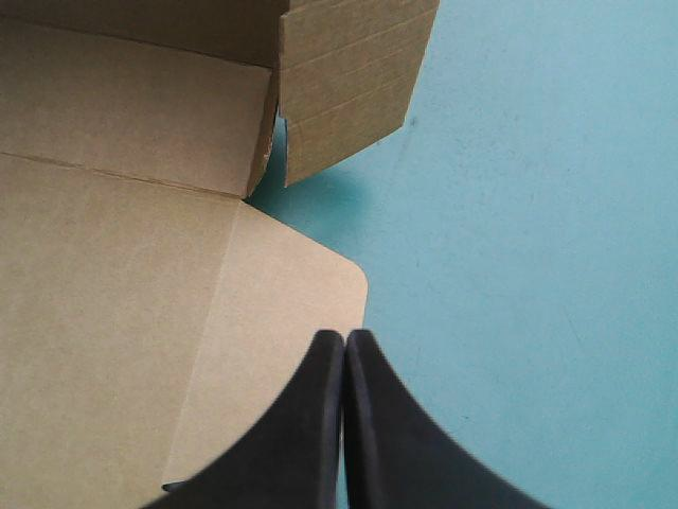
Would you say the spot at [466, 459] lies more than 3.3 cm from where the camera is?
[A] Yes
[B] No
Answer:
A
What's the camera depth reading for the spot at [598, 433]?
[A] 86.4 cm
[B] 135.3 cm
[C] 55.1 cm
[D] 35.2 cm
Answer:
D
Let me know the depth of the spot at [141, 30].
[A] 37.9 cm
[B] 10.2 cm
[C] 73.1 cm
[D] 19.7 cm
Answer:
A
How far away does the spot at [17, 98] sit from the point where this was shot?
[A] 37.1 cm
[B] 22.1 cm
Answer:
A
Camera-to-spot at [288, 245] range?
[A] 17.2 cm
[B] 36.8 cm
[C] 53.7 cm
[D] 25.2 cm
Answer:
B
